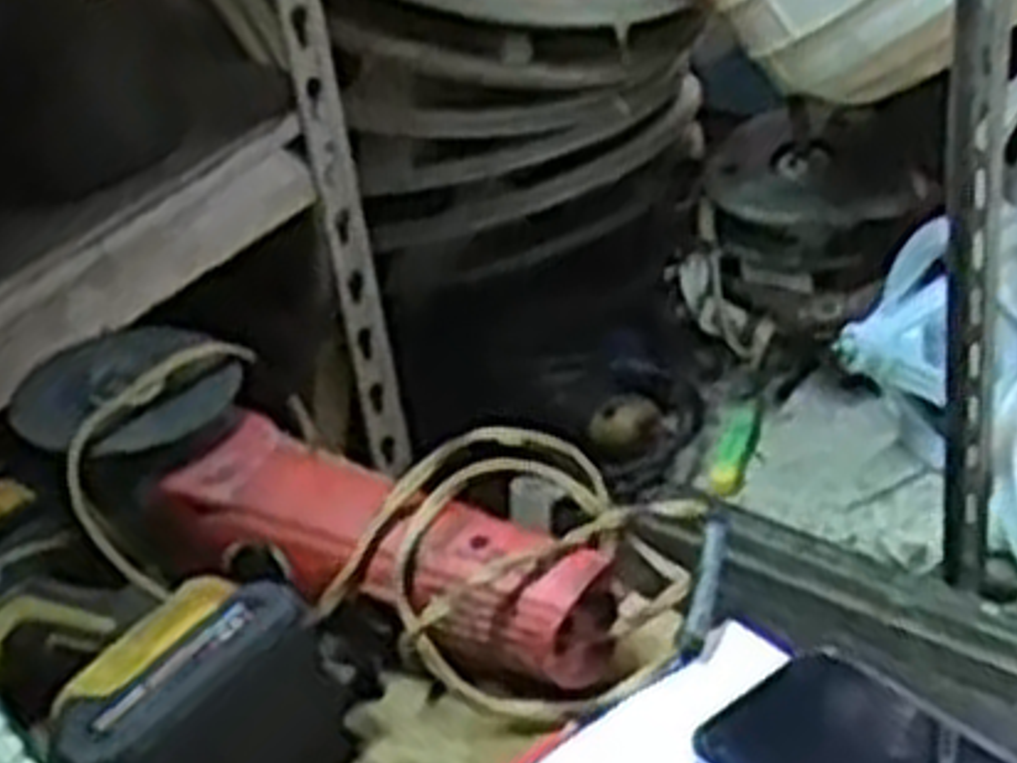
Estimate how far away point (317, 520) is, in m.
0.741
